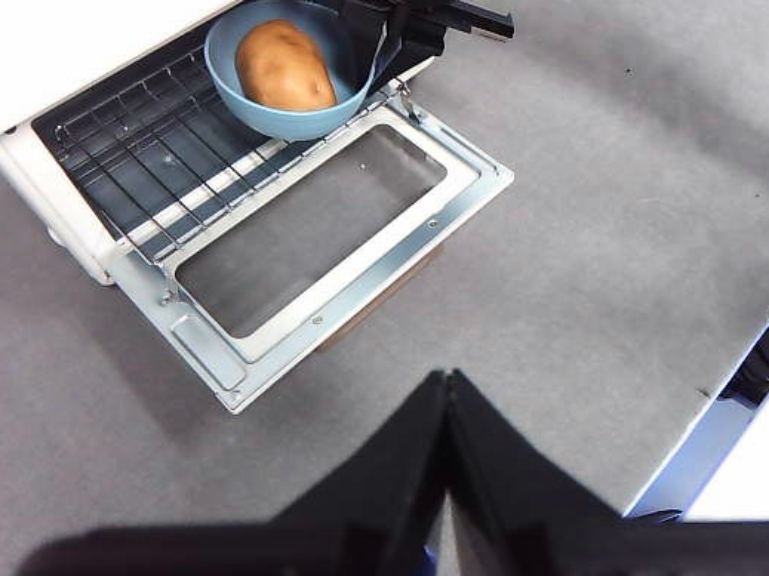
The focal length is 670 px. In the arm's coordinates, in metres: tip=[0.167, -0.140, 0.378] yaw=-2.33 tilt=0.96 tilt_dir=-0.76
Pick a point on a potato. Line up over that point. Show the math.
Potato: pixel (288, 65)
Spot straight below the gripper: below the picture
Error right in the picture ≈ -0.117 m
Error up in the picture ≈ 0.357 m
Picture right, in the arm's axes = (cos(yaw), sin(yaw)) = (cos(-2.33), sin(-2.33)) = (-0.688, -0.725)
Picture up, in the arm's axes = (-sin(yaw), cos(yaw)) = (0.725, -0.688)
Move = error right × picture right + error up × picture up = -0.117 × (-0.688, -0.725) + 0.357 × (0.725, -0.688) = (0.339, -0.161) m
Goal = tip + move = (0.167, -0.140) + (0.339, -0.161) = (0.506, -0.301) m
Length of the move = √(0.339² + (-0.161)²) = 0.375 m
Lined up to begin with (within 0.02 m)? 0.375 ≥ 0.02, so no
